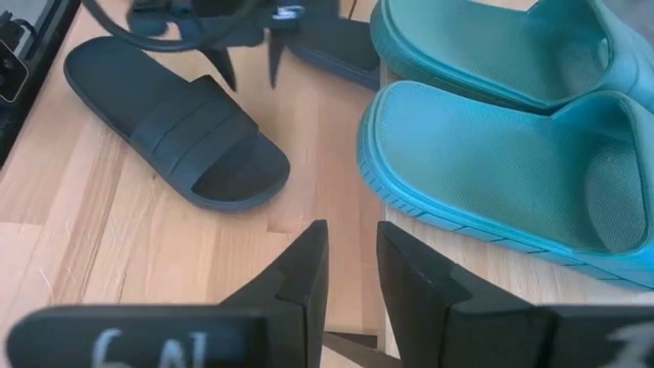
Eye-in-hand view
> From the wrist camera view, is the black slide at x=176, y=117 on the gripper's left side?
Yes
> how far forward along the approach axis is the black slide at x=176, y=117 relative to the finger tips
Around 19.7 cm
